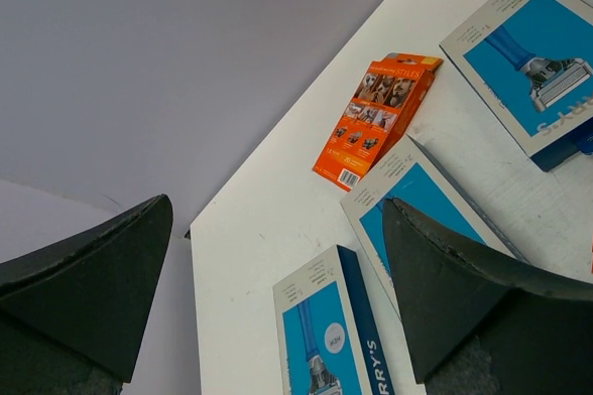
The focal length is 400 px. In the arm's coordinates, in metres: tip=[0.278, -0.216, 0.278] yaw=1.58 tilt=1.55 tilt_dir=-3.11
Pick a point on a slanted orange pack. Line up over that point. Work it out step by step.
Slanted orange pack: pixel (388, 97)
Where the gripper would land: (547, 332)
Error right in the image ~ -0.075 m
Error up in the image ~ 0.284 m
Image right, in the arm's axes = (cos(yaw), sin(yaw)) = (cos(1.58), sin(1.58)) = (-0.009, 1.000)
Image up, in the arm's axes = (-sin(yaw), cos(yaw)) = (-1.000, -0.009)
Move = error right * image right + error up * image up = -0.075 * (-0.009, 1.000) + 0.284 * (-1.000, -0.009) = (-0.283, -0.078) m
Goal = tip + move = (0.278, -0.216) + (-0.283, -0.078) = (-0.005, -0.294) m
Length of the move = sqrt((-0.283)**2 + (-0.078)**2) = 0.294 m
Lined up already (within 0.02 m)? 0.294 >= 0.02, so no
